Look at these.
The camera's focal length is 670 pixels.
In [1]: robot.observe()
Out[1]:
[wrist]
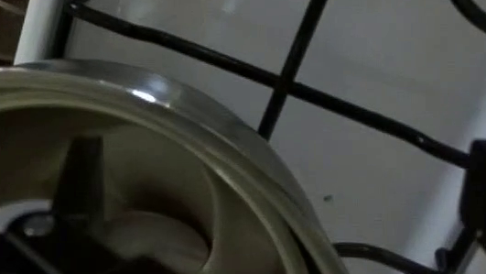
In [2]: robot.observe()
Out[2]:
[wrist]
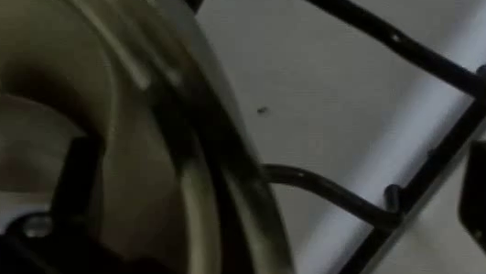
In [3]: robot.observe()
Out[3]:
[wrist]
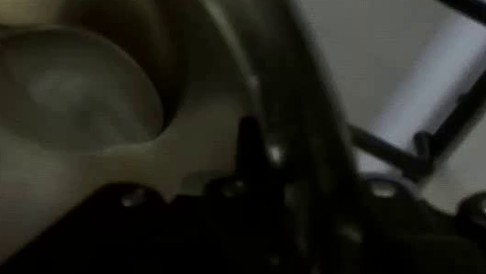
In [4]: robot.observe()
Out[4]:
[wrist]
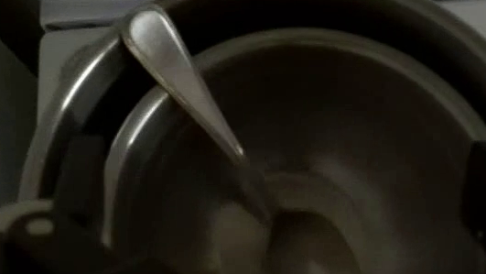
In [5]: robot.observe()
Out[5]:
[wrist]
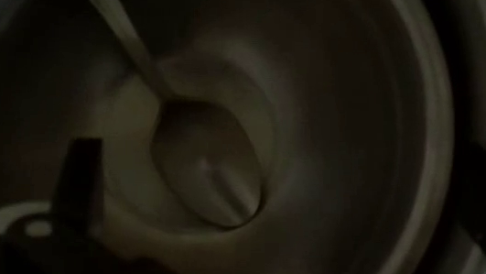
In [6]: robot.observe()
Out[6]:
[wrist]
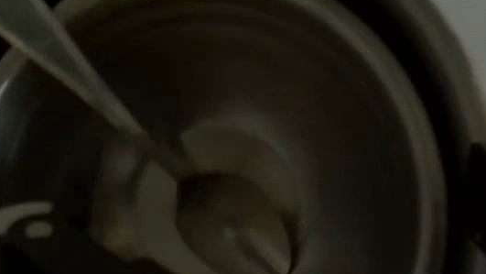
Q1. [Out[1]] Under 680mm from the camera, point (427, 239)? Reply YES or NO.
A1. YES.

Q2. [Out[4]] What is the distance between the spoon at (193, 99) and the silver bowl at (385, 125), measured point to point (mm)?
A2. Roughly 93mm.

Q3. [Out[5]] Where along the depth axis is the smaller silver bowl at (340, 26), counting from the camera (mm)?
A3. Roughly 250mm.

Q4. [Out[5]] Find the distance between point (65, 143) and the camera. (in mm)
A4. Roughly 277mm.

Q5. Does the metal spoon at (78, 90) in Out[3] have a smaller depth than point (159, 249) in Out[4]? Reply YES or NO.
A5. YES.

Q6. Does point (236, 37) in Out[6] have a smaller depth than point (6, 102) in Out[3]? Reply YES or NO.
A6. NO.

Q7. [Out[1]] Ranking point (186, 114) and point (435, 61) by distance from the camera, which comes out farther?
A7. Point (435, 61).

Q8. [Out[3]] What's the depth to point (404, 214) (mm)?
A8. Roughly 126mm.

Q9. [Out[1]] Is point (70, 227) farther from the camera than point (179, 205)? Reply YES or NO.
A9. NO.

